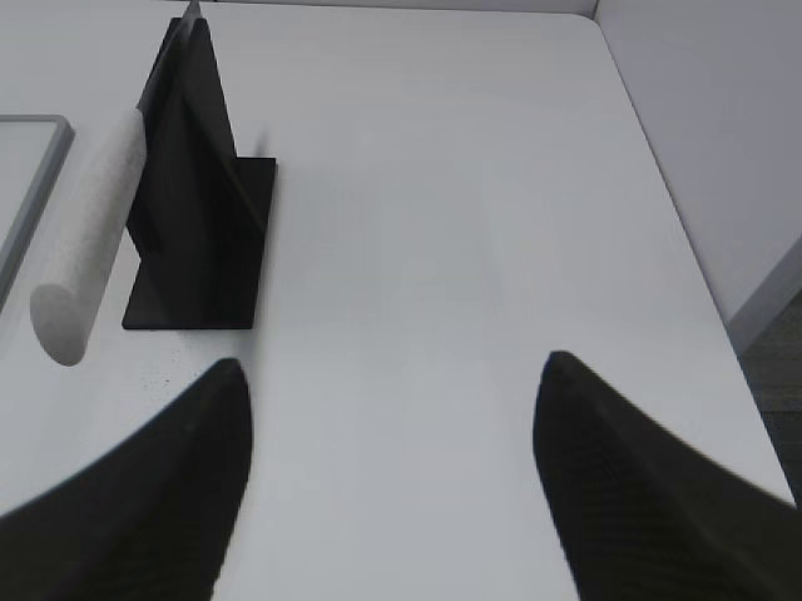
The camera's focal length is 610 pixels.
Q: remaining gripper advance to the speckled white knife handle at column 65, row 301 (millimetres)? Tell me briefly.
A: Around 107 millimetres forward.
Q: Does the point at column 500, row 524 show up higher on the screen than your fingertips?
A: No.
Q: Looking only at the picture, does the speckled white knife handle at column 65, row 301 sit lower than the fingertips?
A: No.
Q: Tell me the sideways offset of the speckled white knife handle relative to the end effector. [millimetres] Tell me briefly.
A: Best guess: 120 millimetres to the left.
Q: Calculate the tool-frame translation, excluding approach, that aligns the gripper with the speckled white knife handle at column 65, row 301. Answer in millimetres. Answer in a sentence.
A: Move the gripper 120 millimetres to the left and 29 millimetres down.
